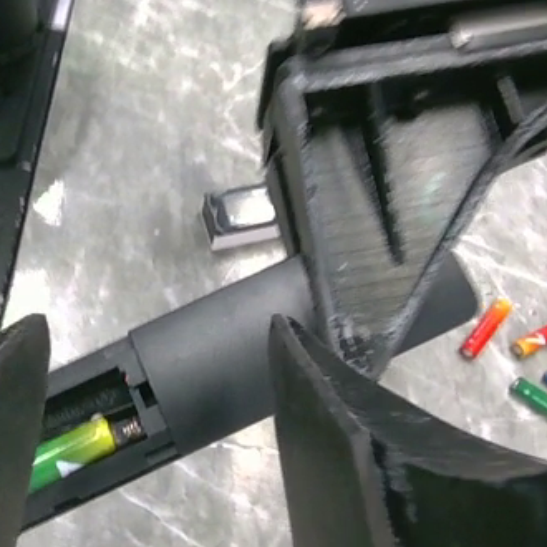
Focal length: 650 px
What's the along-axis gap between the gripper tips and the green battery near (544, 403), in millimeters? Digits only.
93
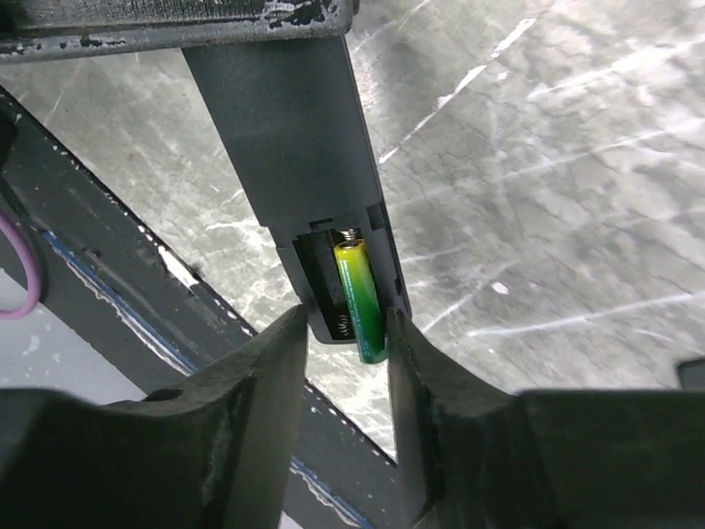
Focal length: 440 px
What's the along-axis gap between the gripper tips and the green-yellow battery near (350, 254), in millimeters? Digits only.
6
